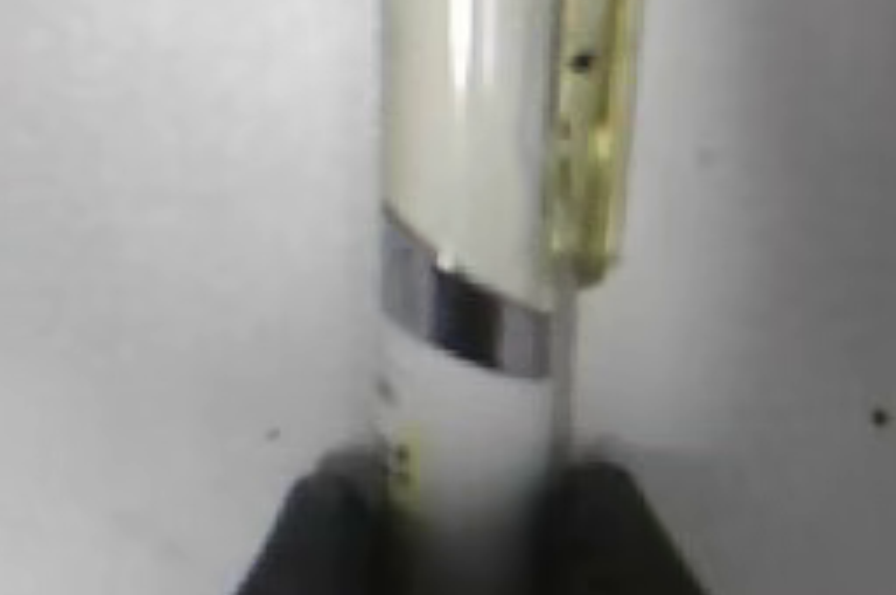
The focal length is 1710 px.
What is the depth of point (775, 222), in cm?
11.5
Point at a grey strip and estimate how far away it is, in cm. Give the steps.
Position in the image: (432, 306)
Endpoints: (383, 262), (547, 369)
Size in the image = sqrt((547 - 383)^2 + (369 - 262)^2) = 196 px
Real size: about 1.3 cm
Depth = focal length * real size / size in the image = 1710 * 1.3 / 196 = 11.3 cm
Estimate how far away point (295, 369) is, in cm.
11.9
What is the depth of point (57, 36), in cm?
11.1
